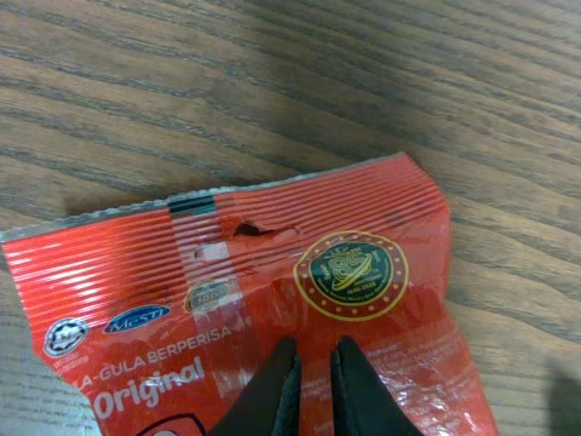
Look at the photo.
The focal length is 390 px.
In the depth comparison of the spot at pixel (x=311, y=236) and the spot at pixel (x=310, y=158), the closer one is the spot at pixel (x=311, y=236).
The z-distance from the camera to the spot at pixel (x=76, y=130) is 11.9cm.
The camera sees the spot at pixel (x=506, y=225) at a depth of 13.3cm.
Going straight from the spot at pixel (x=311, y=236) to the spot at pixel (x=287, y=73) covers 5.7cm.
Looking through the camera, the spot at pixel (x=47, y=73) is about 11.9cm away.
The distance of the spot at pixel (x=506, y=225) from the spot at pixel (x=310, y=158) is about 7.3cm.
